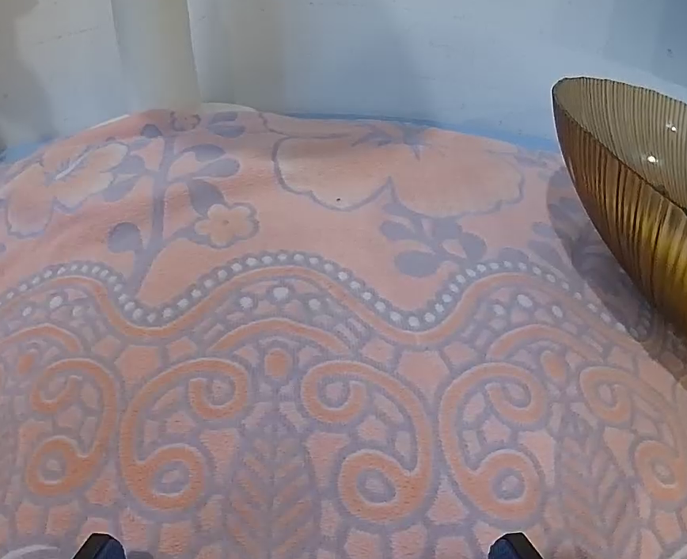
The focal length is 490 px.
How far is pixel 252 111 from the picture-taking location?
30.1 cm

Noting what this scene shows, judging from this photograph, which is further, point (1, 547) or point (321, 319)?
point (321, 319)

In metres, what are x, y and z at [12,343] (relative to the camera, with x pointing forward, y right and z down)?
(0.164, -0.133, 0.018)

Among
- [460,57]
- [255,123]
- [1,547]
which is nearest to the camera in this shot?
[1,547]

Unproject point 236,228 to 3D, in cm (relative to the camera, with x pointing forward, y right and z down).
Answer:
(22.1, -4.8, -2.4)

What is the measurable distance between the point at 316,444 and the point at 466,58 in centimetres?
32.8

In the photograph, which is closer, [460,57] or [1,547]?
[1,547]

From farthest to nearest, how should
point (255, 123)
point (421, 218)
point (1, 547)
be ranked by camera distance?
point (255, 123)
point (421, 218)
point (1, 547)

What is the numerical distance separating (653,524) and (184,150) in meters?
0.272

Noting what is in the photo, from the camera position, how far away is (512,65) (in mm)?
350

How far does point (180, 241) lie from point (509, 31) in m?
0.295

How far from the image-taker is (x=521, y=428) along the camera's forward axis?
0.143 metres

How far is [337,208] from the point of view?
23.8cm

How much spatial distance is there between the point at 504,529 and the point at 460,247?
0.131 metres

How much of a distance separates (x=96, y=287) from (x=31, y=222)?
0.081 metres

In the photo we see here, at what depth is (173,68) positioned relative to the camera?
0.904 ft

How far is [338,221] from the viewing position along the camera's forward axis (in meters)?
0.229

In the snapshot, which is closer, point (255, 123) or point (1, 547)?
point (1, 547)

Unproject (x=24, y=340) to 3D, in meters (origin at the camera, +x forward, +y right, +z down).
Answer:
(0.165, -0.127, 0.018)

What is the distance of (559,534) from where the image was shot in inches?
4.50

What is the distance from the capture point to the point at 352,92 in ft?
1.217

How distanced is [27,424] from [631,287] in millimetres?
258

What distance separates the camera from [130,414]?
140 millimetres
